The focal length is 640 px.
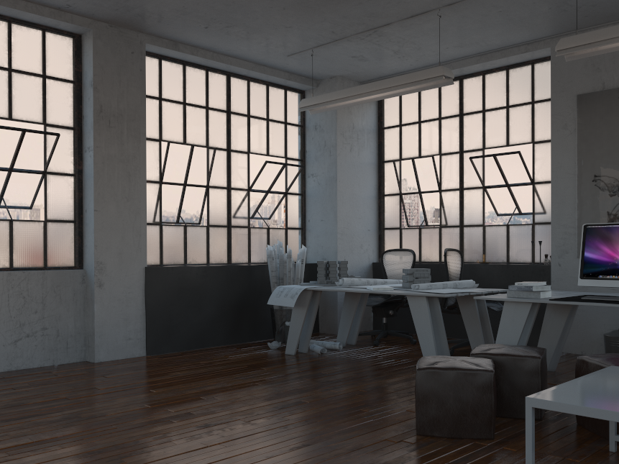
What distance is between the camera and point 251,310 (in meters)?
7.44

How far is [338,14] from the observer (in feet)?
19.7

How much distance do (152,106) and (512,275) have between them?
171 inches

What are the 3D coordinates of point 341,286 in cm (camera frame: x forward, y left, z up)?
(645, -32, -56)

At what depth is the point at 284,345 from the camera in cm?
711

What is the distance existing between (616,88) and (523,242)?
1886 mm

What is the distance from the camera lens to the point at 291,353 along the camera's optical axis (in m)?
6.45

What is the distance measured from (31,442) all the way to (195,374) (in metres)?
2.01

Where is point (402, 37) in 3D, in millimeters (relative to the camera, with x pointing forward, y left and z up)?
(6641, -959, 2010)

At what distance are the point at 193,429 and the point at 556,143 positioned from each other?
4780 millimetres

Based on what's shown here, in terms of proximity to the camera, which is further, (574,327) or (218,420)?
(574,327)

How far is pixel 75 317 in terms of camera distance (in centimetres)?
615

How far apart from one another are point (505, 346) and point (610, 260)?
113 cm

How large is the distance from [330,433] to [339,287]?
107 inches

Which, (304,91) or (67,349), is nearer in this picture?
(67,349)

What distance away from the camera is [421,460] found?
3.15 metres

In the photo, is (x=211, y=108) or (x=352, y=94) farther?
(x=211, y=108)

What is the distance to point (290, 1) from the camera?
5.71 m

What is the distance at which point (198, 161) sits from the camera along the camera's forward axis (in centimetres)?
718

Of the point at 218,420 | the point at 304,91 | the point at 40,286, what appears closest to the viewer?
the point at 218,420

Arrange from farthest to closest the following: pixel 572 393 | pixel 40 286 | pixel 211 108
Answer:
1. pixel 211 108
2. pixel 40 286
3. pixel 572 393

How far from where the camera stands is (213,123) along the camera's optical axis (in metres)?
7.46

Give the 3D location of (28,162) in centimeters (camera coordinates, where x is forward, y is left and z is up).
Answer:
(589, 256, 63)
